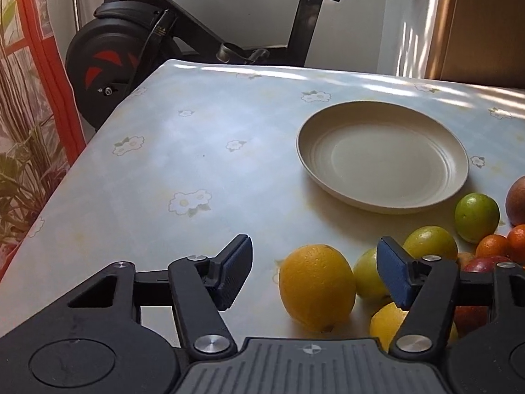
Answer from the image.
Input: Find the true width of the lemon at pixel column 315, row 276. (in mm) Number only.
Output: 53
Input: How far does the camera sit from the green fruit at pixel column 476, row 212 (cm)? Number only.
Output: 29.0
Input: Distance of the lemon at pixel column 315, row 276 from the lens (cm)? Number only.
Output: 22.1
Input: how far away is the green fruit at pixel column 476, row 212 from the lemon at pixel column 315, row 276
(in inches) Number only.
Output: 6.5
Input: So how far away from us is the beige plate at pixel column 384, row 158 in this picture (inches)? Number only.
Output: 15.8
